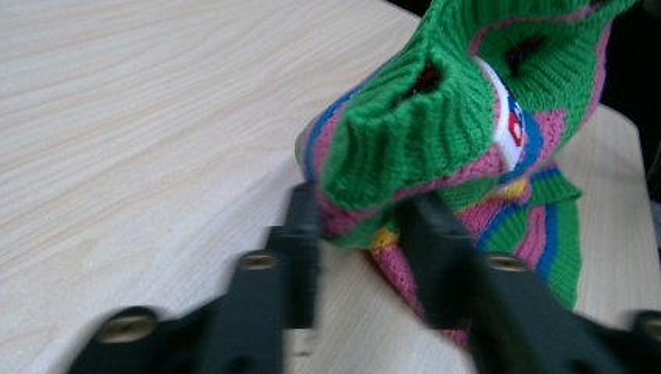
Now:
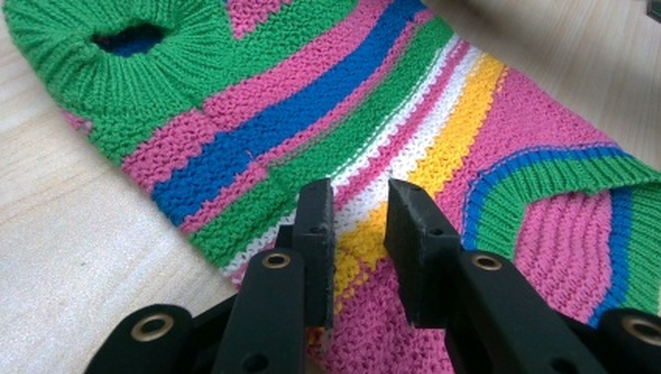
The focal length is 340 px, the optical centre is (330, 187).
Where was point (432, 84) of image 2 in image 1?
hidden
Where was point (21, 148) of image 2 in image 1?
[115, 172]
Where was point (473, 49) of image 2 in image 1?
hidden
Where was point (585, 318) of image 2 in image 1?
hidden
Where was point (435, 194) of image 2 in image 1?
hidden
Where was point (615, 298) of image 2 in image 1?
hidden
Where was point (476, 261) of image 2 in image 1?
on the gripper
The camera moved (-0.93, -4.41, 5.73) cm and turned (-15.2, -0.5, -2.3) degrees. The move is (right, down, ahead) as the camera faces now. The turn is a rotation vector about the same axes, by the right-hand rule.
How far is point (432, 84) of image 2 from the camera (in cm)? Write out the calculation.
Same point in image 1: hidden, so can't triangulate
Estimated depth ≈ 14.4 cm
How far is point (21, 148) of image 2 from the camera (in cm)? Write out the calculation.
Same point in image 1: (115, 172)
Lens distortion: small
With the camera's turn undone = (115, 172) rotated by (15.2, 0.5, 2.3) degrees = (111, 69)
Disparity in x = 111 − 21 = 90 px
Pixels from centre = 111 − 330 = -219 px
Depth = (focal length × move right − pixels from centre × move ahead) ÷ disparity = (340 × (-0.93) − (-219) × 5.73) ÷ 90 = (-316.2 − (-1254.87)) ÷ 90 = 938.67 ÷ 90 = 10.4 cm
